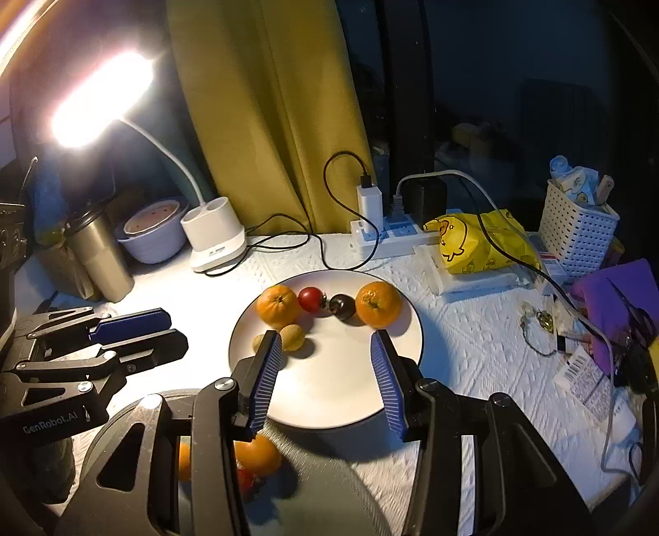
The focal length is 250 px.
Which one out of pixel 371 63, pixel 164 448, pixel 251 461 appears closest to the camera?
pixel 164 448

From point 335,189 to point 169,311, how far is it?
0.975ft

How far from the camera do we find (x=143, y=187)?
42.7 centimetres

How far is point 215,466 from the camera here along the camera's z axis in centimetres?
4.5

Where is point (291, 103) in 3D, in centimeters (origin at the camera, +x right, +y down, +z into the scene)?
(-4.6, -21.6, 27.7)

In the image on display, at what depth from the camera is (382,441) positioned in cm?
16.2

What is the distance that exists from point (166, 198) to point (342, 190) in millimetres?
373

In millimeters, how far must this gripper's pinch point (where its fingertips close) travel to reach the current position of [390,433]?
111

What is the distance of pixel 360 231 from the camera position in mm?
357

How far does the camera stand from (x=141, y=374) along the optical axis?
22.2 centimetres

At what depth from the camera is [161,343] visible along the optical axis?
0.370 ft

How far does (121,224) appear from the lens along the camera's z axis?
36.6 centimetres

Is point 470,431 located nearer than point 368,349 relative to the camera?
Yes

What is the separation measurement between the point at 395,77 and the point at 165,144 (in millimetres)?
351

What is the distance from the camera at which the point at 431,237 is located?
325 millimetres

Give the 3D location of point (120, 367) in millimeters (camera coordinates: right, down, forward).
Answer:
(-102, 48, 88)

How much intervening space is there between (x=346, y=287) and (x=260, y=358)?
0.189m

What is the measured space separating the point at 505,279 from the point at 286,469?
30.1 centimetres

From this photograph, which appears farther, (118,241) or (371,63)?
(118,241)

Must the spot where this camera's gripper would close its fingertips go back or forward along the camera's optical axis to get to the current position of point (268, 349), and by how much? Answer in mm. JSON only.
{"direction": "back", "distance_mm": 24}

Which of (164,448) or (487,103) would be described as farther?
(487,103)

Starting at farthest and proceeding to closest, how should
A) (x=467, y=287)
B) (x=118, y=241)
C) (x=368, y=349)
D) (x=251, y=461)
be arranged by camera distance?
(x=118, y=241)
(x=467, y=287)
(x=368, y=349)
(x=251, y=461)

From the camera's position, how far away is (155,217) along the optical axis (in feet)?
1.364

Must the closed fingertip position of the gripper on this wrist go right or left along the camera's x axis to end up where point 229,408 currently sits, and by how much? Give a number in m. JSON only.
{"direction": "left", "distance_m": 0.033}

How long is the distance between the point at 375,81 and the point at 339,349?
379 mm

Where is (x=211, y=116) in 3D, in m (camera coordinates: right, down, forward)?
(-0.165, -0.221, 0.290)

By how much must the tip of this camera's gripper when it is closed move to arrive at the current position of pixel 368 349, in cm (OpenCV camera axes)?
(3.8, 3.8, 9.9)
